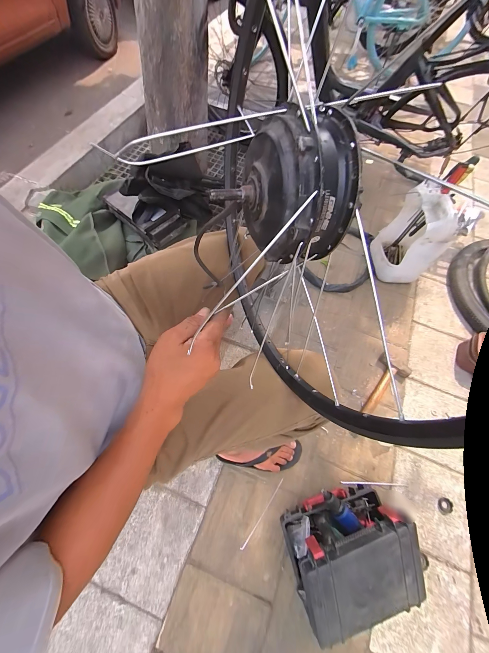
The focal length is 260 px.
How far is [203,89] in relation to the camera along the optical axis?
1.00m

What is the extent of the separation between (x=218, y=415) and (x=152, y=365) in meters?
0.16

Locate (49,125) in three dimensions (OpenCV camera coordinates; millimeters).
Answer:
(-1232, -1270, 1624)

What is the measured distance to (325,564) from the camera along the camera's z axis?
509 mm

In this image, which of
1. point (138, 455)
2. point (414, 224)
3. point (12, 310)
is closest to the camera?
point (12, 310)

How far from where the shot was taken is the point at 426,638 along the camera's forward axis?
0.63m

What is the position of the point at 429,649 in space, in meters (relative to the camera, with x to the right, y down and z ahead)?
(0.446, 0.776, 0.617)

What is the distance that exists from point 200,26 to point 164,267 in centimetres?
99.0

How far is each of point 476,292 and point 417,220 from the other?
393 mm

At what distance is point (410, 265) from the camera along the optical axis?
1.01 m

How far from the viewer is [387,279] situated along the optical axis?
107.5 centimetres

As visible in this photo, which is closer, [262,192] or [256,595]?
[262,192]

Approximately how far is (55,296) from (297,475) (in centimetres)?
81.0

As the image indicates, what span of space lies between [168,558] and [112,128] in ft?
6.16

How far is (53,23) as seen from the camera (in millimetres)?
1711

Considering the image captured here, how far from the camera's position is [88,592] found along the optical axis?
0.63 m

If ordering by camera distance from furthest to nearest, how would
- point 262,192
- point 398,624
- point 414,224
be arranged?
1. point 414,224
2. point 398,624
3. point 262,192

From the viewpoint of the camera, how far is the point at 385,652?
606 mm

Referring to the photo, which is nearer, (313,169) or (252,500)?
(313,169)

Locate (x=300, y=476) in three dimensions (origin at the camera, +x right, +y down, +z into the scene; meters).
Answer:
(0.172, 0.461, 0.789)

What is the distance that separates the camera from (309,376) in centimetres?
44.5

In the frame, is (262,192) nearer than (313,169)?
No

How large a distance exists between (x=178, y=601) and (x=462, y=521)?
805 mm
